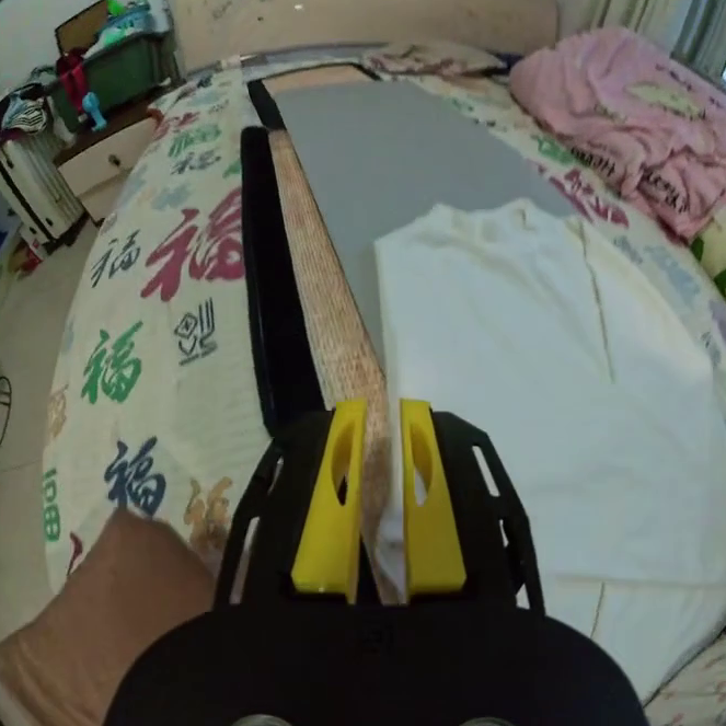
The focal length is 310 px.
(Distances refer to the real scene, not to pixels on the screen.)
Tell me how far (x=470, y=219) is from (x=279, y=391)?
1.318 ft

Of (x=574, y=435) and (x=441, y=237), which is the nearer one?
(x=574, y=435)

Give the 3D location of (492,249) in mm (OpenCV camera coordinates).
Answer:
(202, -185, 449)

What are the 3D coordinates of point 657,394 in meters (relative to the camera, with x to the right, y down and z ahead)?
(0.471, 0.037, 0.351)

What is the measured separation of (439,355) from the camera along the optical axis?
371mm

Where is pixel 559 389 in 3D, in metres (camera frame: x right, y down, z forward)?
(0.256, 0.029, 0.352)

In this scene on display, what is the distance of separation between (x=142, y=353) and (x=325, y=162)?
530mm

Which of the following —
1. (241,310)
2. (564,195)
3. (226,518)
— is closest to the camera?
(226,518)

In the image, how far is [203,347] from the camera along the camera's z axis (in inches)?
15.34

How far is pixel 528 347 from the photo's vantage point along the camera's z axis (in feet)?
1.243

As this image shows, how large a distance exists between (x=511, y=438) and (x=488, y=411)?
0.042 m

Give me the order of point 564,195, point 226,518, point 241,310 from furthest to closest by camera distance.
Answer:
point 564,195
point 241,310
point 226,518

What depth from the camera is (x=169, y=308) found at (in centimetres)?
43.1

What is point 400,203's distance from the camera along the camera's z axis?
0.528 m

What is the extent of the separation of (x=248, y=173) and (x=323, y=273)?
349 mm

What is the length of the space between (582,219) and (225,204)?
0.752m

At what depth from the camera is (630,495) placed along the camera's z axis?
0.930 feet

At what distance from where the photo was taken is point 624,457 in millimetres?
308

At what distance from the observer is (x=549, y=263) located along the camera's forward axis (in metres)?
0.450

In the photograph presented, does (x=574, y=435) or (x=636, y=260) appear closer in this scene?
(x=574, y=435)

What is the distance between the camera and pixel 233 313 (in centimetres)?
40.3

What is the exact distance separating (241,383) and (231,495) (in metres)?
0.132

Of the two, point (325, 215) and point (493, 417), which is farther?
point (325, 215)
